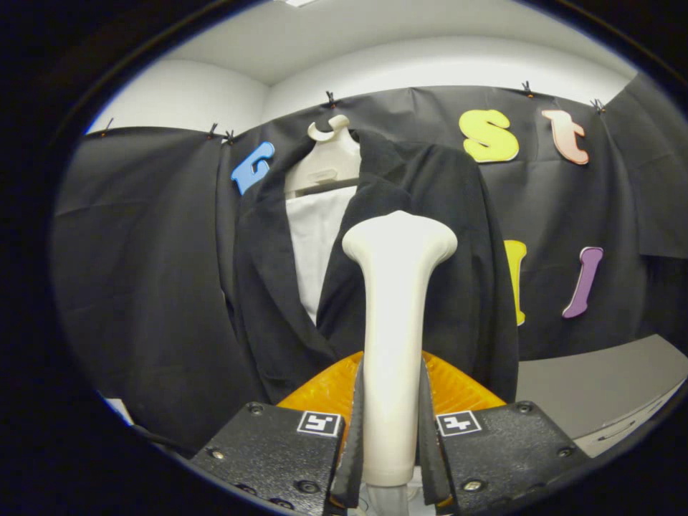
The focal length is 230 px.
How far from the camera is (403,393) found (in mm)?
91

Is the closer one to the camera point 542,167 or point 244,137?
point 542,167

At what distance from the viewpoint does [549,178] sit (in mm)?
456

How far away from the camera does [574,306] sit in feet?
1.460

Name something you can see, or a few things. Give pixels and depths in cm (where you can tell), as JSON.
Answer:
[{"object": "white hanger", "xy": [327, 161]}, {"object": "white shirt", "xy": [313, 236], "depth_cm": 30.4}, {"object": "grey table", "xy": [603, 390]}, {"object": "black jacket", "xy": [470, 249], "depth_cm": 22.0}, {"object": "garment steamer", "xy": [395, 315], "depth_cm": 11.7}]

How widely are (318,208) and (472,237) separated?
7.74 inches

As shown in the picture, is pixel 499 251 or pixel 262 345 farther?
pixel 262 345

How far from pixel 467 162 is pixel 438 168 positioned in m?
0.042

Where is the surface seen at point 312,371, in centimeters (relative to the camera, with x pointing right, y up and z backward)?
(-5.4, -18.1, -28.7)

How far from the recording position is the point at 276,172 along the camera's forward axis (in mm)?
326

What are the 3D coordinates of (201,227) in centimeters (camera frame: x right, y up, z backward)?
(-60.8, 14.2, -81.4)

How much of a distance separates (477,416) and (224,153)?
1.292 metres

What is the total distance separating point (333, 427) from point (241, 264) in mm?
317

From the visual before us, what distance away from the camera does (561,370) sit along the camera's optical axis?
9.34 inches

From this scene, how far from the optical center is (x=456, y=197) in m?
0.233

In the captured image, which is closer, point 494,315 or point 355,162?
point 494,315

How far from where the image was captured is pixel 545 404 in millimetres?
181

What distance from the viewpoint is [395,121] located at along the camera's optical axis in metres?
0.674
